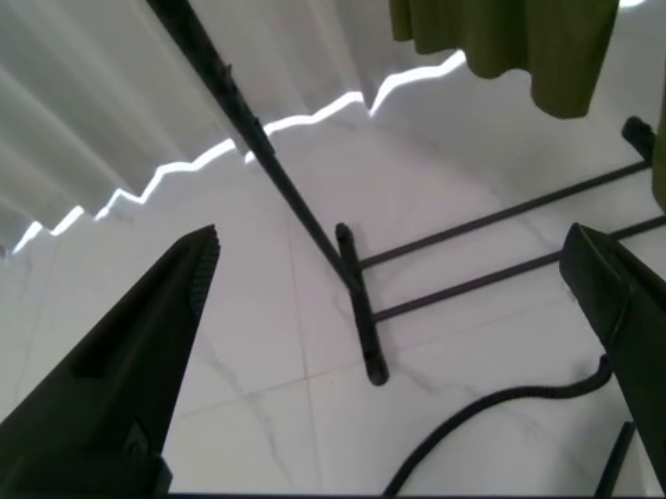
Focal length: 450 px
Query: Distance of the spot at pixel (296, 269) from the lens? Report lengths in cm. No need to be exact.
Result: 112cm from the camera.
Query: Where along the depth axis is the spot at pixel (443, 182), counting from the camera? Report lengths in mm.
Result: 1114mm.
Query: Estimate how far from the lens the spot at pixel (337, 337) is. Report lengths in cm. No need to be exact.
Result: That's 98cm.
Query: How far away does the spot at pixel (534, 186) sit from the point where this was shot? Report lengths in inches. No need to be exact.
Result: Somewhere near 40in.
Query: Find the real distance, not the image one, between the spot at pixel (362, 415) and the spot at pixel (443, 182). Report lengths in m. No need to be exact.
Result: ~0.59m
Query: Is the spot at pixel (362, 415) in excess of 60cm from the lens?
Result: Yes
